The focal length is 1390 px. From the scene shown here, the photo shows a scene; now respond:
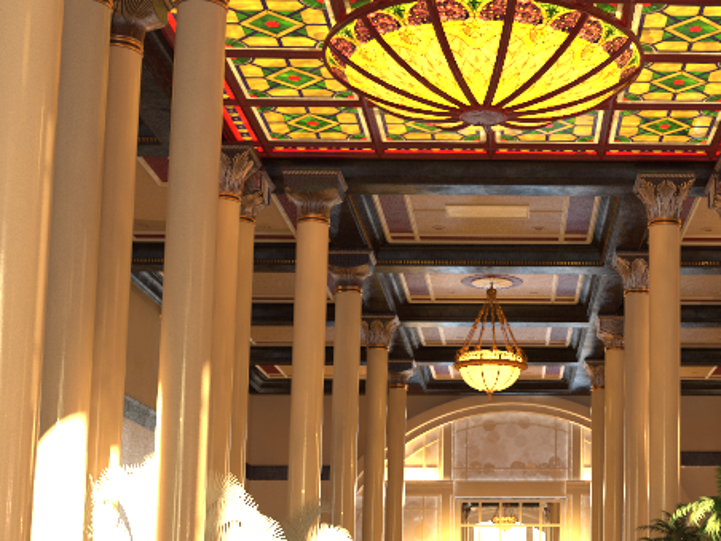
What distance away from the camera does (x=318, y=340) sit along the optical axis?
15.5 m

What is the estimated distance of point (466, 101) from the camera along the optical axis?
12866 millimetres

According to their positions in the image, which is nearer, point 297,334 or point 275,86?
point 275,86

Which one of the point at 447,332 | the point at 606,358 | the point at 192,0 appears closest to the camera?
the point at 192,0

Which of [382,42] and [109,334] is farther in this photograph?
[382,42]

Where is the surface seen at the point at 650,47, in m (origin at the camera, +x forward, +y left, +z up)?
(12.87, -2.65, 2.06)

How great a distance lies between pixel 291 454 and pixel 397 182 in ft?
11.0

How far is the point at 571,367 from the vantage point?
28560 millimetres

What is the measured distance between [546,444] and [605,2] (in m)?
20.2

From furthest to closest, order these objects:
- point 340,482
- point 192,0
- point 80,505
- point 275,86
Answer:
point 340,482 → point 275,86 → point 192,0 → point 80,505

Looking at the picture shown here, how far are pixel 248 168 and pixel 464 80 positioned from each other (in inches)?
139

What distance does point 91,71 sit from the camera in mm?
10394

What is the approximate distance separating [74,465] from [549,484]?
72.8ft

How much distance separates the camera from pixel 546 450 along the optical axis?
1219 inches

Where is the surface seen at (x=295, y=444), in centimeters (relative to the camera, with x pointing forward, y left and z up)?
(1524, 66, -190)

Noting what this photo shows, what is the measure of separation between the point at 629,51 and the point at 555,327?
42.9 feet

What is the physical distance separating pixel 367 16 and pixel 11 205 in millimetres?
6314

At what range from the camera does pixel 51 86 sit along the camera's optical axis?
674cm

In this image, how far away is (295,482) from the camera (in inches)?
595

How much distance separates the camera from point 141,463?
2277 centimetres

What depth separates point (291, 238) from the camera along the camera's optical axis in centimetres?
1990

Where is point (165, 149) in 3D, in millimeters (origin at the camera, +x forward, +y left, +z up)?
(15419, 2029, 1245)

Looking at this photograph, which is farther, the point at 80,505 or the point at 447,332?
the point at 447,332
